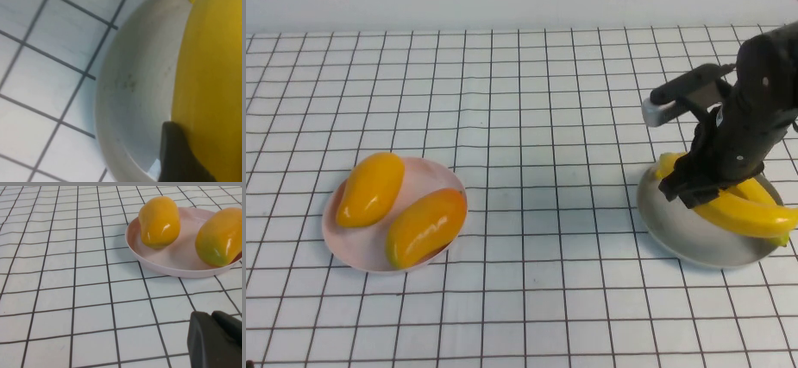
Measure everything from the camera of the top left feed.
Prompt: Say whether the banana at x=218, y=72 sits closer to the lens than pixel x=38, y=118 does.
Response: Yes.

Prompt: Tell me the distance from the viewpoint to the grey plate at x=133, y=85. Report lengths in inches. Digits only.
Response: 7.8

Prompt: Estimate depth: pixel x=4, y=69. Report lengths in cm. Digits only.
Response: 18.8

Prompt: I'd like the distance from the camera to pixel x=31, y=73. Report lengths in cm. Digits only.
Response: 19.1

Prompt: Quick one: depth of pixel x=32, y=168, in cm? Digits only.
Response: 19.5

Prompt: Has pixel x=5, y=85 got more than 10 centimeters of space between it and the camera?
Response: Yes.

